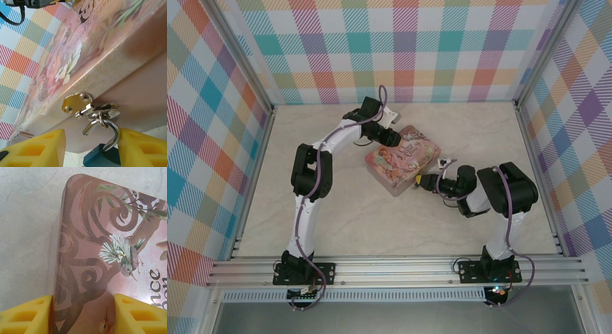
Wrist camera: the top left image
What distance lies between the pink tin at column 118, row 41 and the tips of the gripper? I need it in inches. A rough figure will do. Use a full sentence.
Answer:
Distance from the claw tips to the pink tin at column 118, row 41 is estimated at 3 in.
